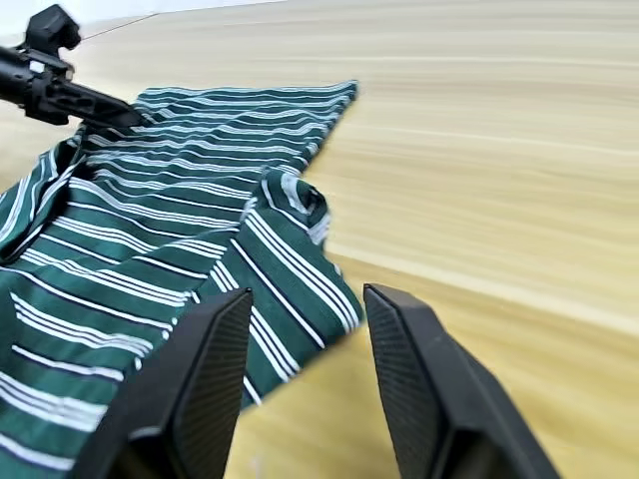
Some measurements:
Estimate how far from the lens the shirt located at column 150, row 229 is. Use cm.
21.4

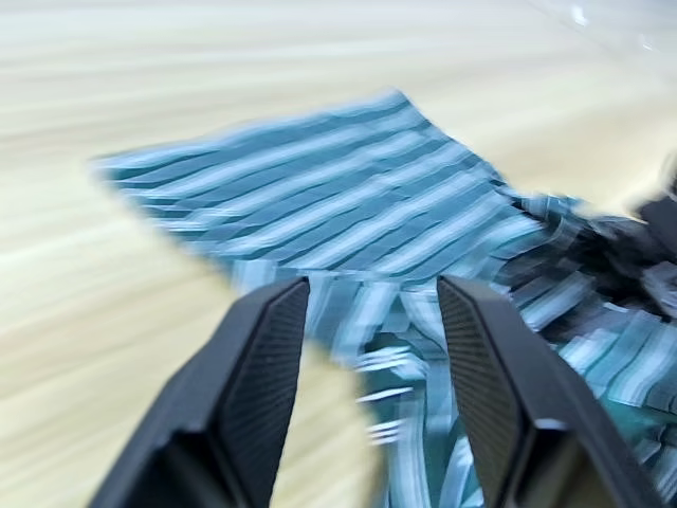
Estimate how far from the lens the point at column 271, row 227 is. Use cm.
23.6

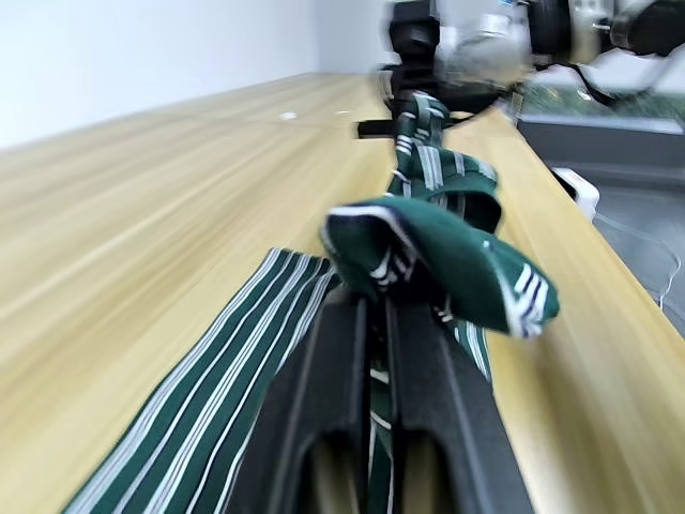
Estimate how far from the lens the T-shirt located at column 429, row 258 is. Use cm.
7.2

